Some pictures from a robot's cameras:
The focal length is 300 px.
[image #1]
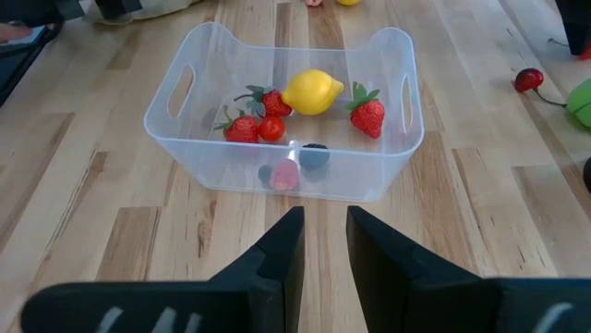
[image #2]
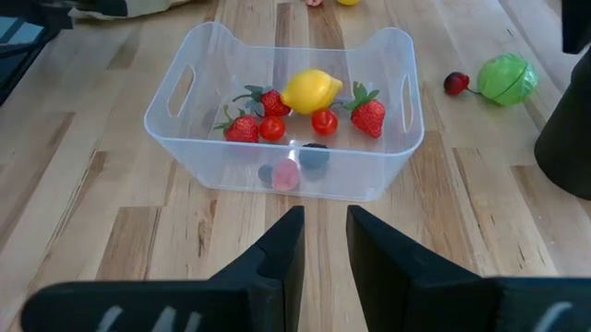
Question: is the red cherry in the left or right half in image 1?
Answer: Right.

